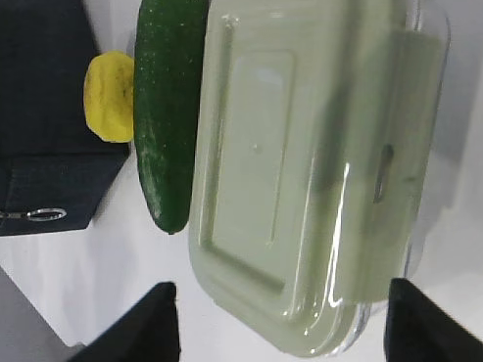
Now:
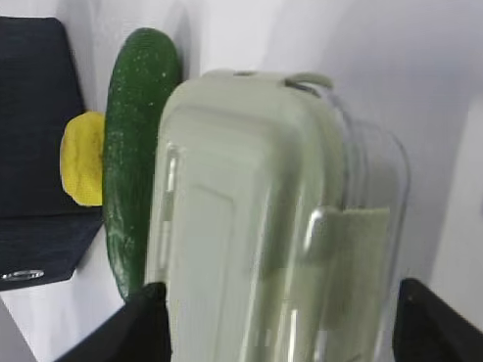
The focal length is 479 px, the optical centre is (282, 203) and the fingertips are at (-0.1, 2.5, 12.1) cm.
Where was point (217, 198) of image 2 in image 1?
[275, 53]
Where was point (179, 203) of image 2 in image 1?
[235, 74]
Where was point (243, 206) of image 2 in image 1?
[305, 52]
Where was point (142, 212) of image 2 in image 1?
[173, 129]
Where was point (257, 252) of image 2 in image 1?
[322, 80]
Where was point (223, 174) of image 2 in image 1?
[283, 32]
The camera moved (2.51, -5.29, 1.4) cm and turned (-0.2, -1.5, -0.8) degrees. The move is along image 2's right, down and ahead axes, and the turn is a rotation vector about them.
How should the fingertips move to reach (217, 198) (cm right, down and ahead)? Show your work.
In image 1: (275, 53)
Lens distortion: small
Corrected for the turn = (275, 53) rotated by (0.2, 1.5, 0.8) degrees = (290, 51)
Shift in y = 51 - 198 = -147 px
Pixels from centre = 51 - 203 = -152 px
Depth = (focal length * move down - pixels from centre * move ahead) / shift = (479 * (-5.29) - (-152) * 1.4) / (-147) = (-2533.91 - (-212.8)) / (-147) = -2321.11 / (-147) = 15.8 cm
Right of the camera = (x - centre x) * depth / focal length = (217 - 282) * 15.8 / 479 = -2.1 cm
Down from the camera = (y - centre y) * depth / focal length = (198 - 203) * 15.8 / 479 = -0.2 cm
From the fingertips = (right, down, depth) - fingertips = (-2.1, -0.2, 15.8) - (-0.1, 2.5, 12.1) = (-2.0, -2.7, 3.7) cm
Between the fingers? no
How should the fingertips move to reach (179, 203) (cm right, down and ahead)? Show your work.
In image 1: (235, 74)
Lens distortion: small
Corrected for the turn = (235, 74) rotated by (0.2, 1.5, 0.8) degrees = (249, 72)
Shift in y = 72 - 203 = -131 px
Pixels from centre = 72 - 203 = -131 px
Depth = (focal length * move down - pixels from centre * move ahead) / shift = (479 * (-5.29) - (-131) * 1.4) / (-131) = (-2533.91 - (-183.4)) / (-131) = -2350.51 / (-131) = 17.9 cm
Right of the camera = (x - centre x) * depth / focal length = (179 - 282) * 17.9 / 479 = -3.8 cm
Down from the camera = (y - centre y) * depth / focal length = (203 - 203) * 17.9 / 479 = 0.0 cm
From the fingertips = (right, down, depth) - fingertips = (-3.8, 0.0, 17.9) - (-0.1, 2.5, 12.1) = (-3.7, -2.5, 5.8) cm
Between the fingers? no
